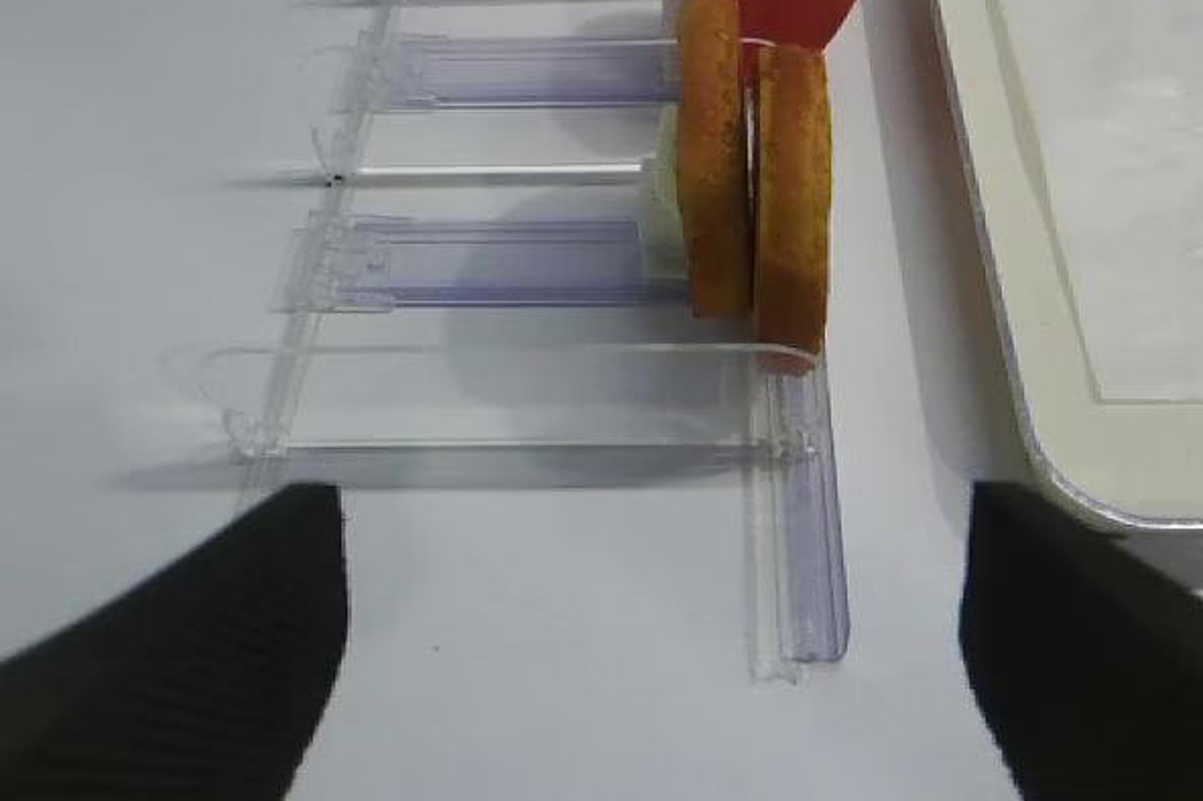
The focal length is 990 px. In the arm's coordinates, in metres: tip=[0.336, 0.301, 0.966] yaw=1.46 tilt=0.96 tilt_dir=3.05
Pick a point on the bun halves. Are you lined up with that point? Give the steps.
Bun halves: at (791, 175)
Where the gripper would land if lowered straight down: (674, 786)
Error right in the image ≈ 0.032 m
Error up in the image ≈ 0.124 m
Image right, in the arm's axes = (cos(yaw), sin(yaw)) = (cos(1.46), sin(1.46)) = (0.111, 0.994)
Image up, in the arm's axes = (-sin(yaw), cos(yaw)) = (-0.994, 0.111)
Move = error right × image right + error up × image up = 0.032 × (0.111, 0.994) + 0.124 × (-0.994, 0.111) = (-0.120, 0.046) m
Goal = tip + move = (0.336, 0.301) + (-0.120, 0.046) = (0.216, 0.347) m
Length of the move = √((-0.120)² + 0.046²) = 0.129 m
Lined up (within 0.02 m)? 0.129 ≥ 0.02, so no
